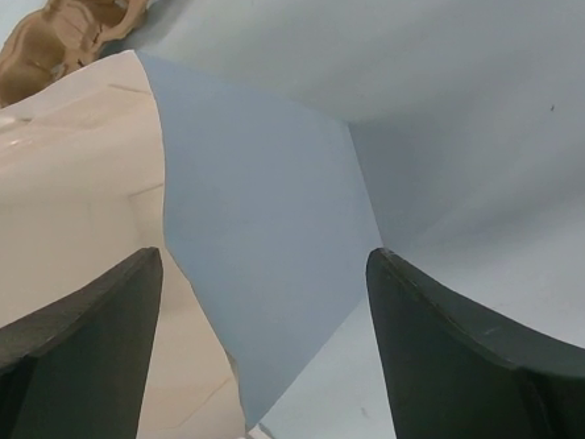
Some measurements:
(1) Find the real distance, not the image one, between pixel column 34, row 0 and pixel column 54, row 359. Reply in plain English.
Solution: As the crow flies, pixel column 34, row 0 to pixel column 54, row 359 is 51.5 cm.
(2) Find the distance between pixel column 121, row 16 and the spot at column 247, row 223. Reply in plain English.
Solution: From pixel column 121, row 16 to the spot at column 247, row 223 it is 32.6 cm.
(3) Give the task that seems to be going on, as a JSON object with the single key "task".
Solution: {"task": "reaching for or handling a thin-walled paper or card item"}
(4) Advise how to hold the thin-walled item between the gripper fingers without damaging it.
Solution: Pinch its edge gently
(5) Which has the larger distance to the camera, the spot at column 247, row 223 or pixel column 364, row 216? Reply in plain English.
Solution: Of the two, the spot at column 247, row 223 and pixel column 364, row 216, the farther is pixel column 364, row 216.
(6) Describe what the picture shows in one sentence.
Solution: Two dark gripper fingers are positioned over a thin-walled paper or card item with blue-grey and cream sides on a pale surface, with part of a brown molded object in the top-left corner.
